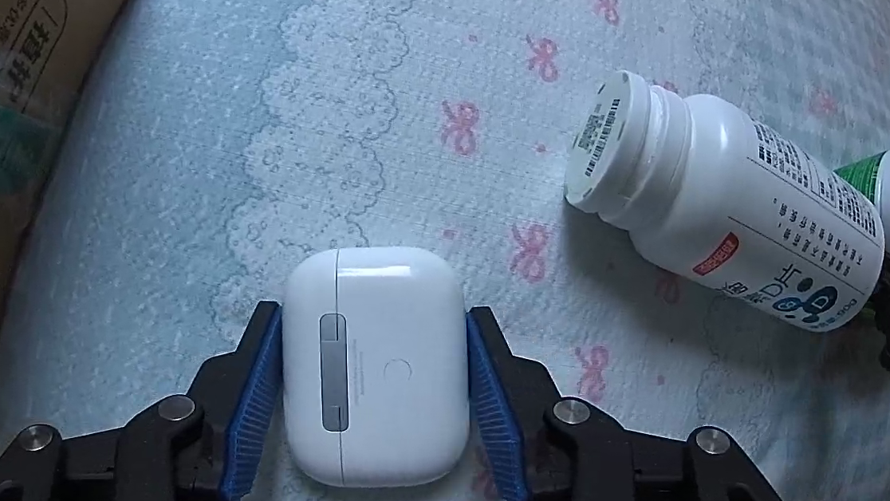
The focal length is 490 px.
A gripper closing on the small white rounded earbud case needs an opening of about 40 mm.
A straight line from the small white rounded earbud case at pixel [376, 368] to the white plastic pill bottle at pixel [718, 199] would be 79 mm long.
